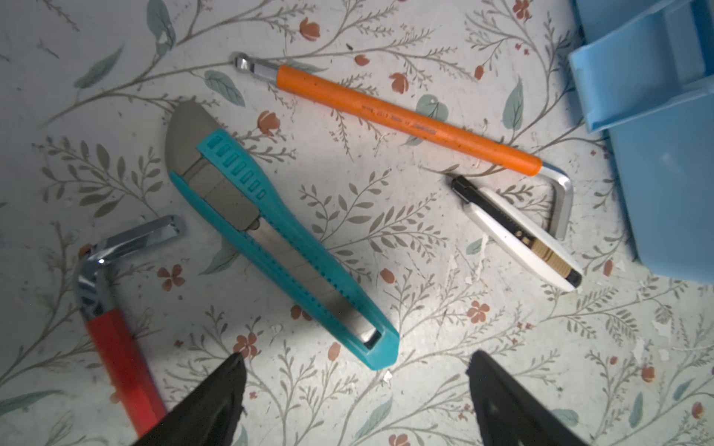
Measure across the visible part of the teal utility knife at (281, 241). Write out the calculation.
True span ≈ 15.6 cm
Edges: (167, 126), (396, 357)
Span in pixels = √((396 - 167)² + (357 - 126)²) = 325 px
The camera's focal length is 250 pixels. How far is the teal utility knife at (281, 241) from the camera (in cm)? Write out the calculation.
Depth = focal length × true span / span in pixels = 250 × 15.6 / 325 = 12.0 cm
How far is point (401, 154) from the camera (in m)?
0.15
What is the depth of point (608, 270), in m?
0.17
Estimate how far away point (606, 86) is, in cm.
14.8
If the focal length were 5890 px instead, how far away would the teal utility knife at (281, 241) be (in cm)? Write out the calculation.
Depth = focal length × true span / span in pixels = 5890 × 15.6 / 325 = 282.7 cm
